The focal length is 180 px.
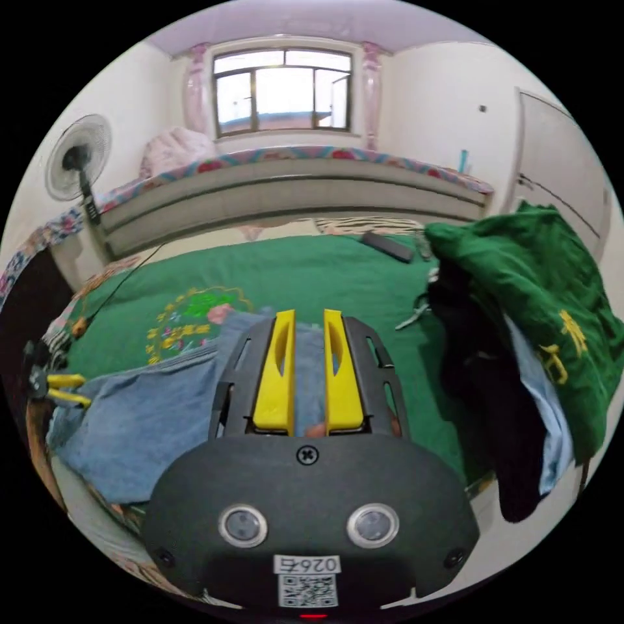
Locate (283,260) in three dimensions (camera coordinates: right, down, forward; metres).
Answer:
(-0.118, -0.220, 0.685)

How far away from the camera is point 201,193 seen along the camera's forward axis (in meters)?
1.141

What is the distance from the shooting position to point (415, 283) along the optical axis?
62.4 cm

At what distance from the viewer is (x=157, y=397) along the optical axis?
0.332m

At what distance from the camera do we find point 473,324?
11.37 inches

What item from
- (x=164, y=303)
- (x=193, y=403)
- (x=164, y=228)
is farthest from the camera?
(x=164, y=228)

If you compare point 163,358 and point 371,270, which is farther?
point 371,270

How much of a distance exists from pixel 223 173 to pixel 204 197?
0.858 feet

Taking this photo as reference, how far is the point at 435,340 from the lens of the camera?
46.1cm

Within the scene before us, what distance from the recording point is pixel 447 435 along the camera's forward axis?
291 millimetres

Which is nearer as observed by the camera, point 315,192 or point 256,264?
point 256,264

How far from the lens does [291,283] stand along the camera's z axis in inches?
23.72

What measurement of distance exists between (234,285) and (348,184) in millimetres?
1484

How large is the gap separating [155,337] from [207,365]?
0.263m

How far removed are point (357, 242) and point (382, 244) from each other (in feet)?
0.381

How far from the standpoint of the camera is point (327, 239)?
0.797 meters

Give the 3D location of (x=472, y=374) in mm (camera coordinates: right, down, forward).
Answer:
(320, 117, 276)

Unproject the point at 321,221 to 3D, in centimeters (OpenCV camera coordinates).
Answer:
(4.4, -57.2, 100.8)

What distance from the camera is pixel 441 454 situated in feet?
0.874

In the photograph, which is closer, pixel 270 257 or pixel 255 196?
pixel 270 257

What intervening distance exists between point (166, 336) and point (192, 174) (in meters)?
1.408

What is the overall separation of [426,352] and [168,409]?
673 millimetres

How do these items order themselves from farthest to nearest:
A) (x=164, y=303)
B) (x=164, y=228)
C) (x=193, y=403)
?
(x=164, y=228), (x=164, y=303), (x=193, y=403)
